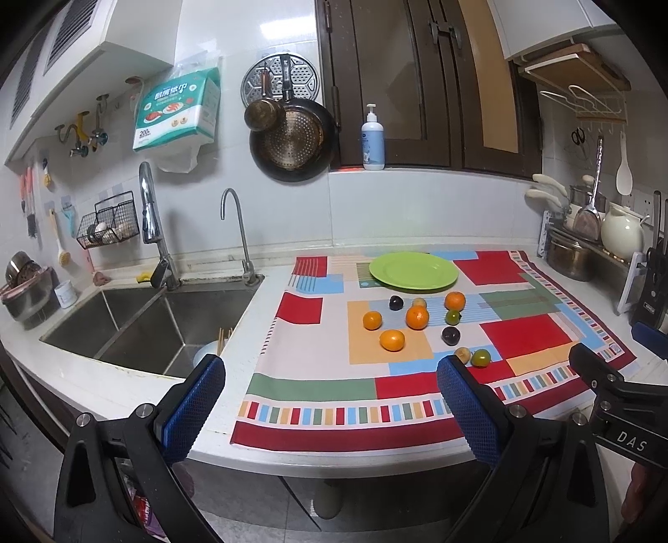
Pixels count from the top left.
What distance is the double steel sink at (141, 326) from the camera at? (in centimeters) 55.8 cm from the camera.
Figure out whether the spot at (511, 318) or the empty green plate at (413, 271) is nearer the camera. It's the spot at (511, 318).
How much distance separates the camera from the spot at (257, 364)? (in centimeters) Around 35.1 cm.
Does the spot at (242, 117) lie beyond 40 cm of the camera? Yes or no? yes
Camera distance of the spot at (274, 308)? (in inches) That's 20.0 in.
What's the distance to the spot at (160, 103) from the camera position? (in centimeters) The depth is 43.7 cm.
